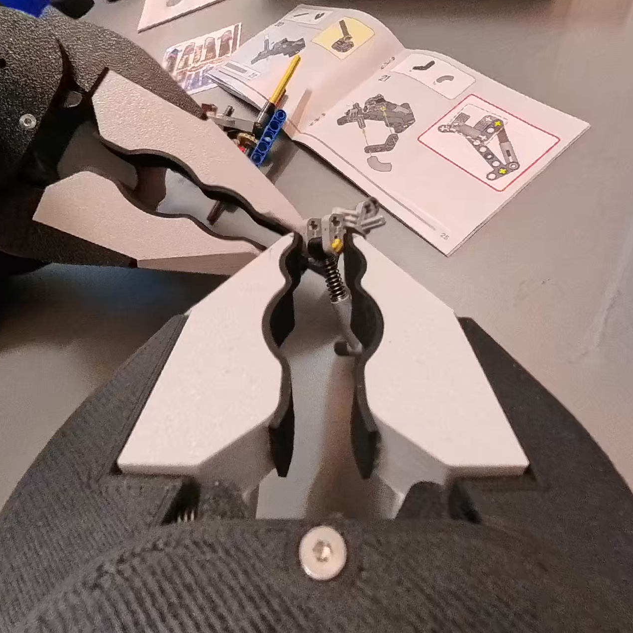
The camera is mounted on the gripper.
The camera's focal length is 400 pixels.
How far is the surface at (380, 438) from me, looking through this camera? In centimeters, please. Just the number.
7.2
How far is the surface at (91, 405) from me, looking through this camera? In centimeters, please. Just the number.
7.5
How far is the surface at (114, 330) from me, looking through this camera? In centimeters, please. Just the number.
23.6
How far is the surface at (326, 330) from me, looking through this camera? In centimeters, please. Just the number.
19.5
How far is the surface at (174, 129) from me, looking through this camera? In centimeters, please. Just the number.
14.8
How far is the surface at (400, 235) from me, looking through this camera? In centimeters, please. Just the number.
20.3
